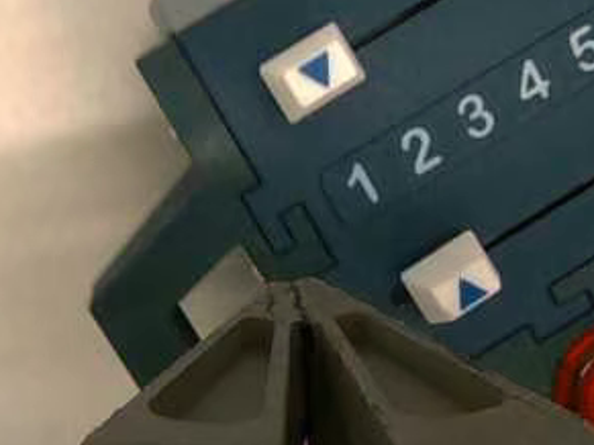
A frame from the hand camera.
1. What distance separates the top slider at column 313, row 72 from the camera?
18.5 centimeters, roughly.
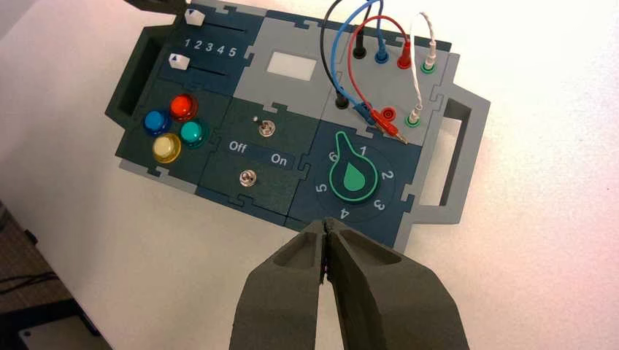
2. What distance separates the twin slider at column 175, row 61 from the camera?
33.7 centimeters, roughly.
